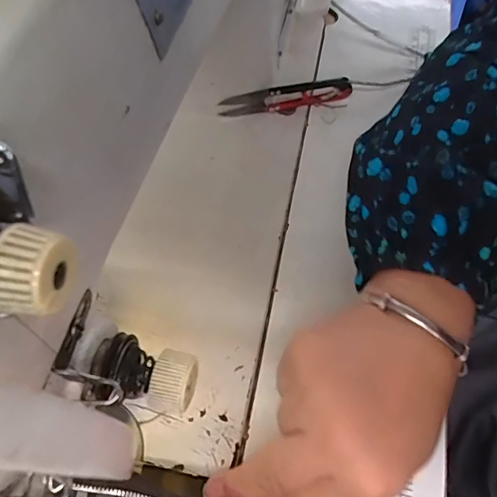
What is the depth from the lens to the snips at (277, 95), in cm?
35.8
